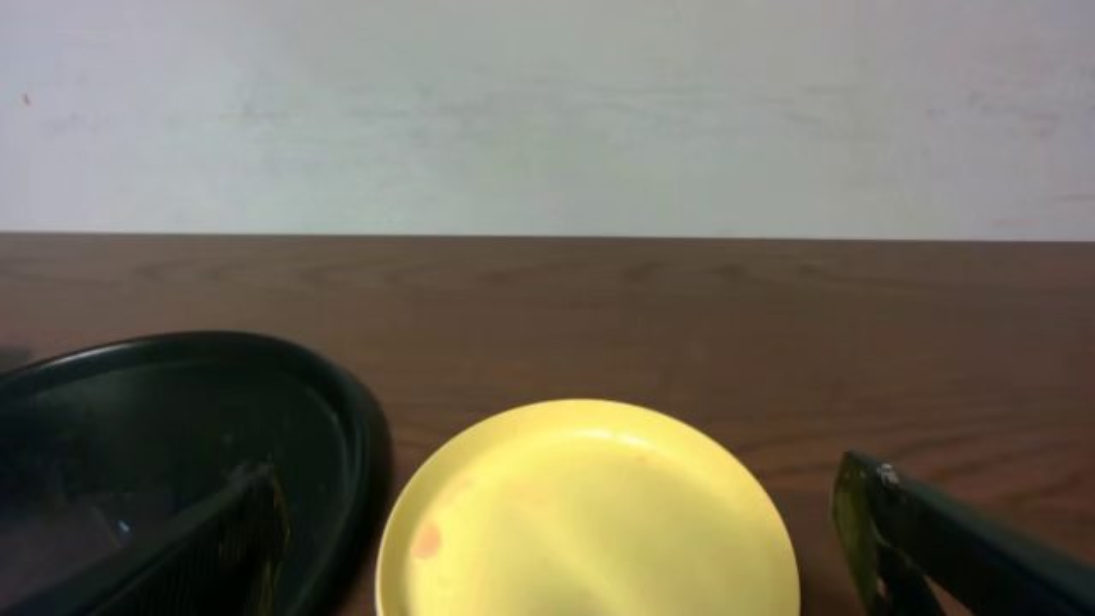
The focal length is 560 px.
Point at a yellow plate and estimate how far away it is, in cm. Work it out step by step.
Location: (579, 512)
Edges: (396, 508), (774, 508)
Span in the image = 774 - 396 = 378 px
Real span ~ 18.8 cm
Depth = focal length * real span / span in the image = 560 * 18.8 / 378 = 27.9 cm
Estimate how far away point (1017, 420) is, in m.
0.36
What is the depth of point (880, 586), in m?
0.08
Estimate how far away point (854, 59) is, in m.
0.52
